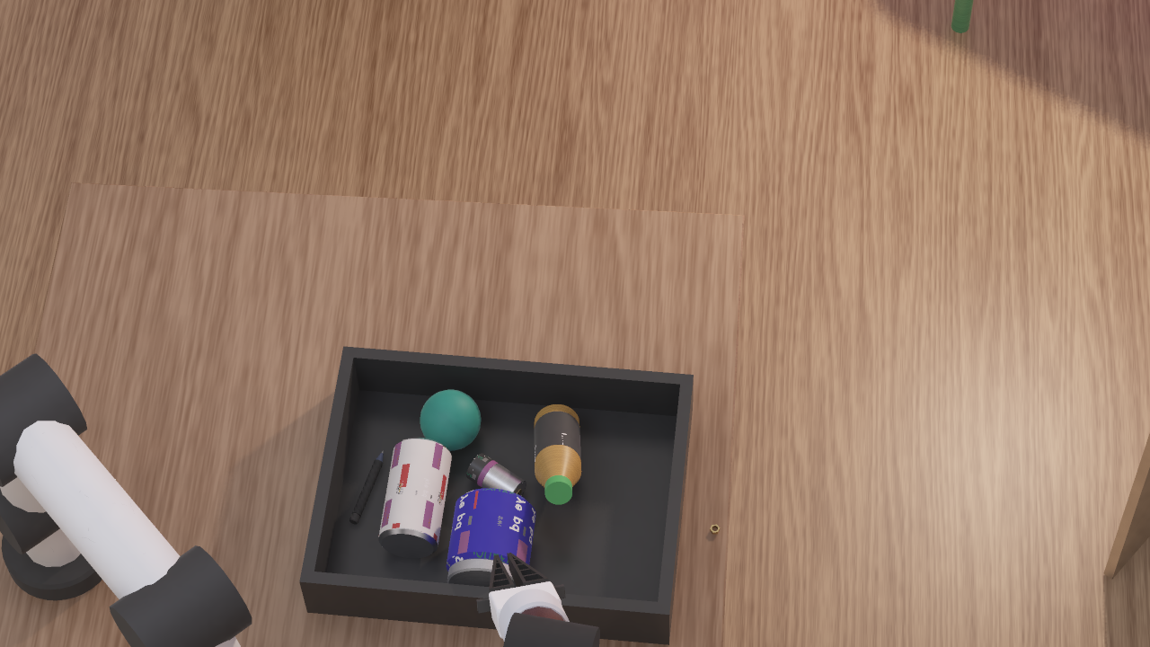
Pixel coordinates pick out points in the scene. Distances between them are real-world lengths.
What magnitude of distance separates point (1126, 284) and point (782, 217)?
0.512 metres

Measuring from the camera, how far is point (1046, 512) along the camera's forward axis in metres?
3.550

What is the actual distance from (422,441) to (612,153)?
113.0 cm

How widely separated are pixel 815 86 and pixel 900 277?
0.369 meters

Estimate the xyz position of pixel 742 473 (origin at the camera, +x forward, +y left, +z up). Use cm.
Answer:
(359.5, -23.5, -20.9)

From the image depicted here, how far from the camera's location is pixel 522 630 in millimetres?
2302

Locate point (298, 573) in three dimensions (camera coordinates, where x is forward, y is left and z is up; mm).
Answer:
(2854, 307, -278)

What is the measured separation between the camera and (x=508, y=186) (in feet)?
12.692

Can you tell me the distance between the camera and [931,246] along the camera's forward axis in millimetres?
3791

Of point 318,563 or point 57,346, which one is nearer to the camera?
point 318,563

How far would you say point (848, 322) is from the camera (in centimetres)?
372.4

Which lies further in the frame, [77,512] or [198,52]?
[198,52]

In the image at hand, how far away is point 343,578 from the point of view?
9.073 feet

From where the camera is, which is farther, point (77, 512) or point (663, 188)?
point (663, 188)

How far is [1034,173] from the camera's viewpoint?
151.83 inches

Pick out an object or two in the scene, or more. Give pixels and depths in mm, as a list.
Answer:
- ball [450, 419]: 2877 mm
- jar [488, 534]: 2770 mm

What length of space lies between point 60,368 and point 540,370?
0.573m

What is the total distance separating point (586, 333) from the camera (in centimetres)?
301.3
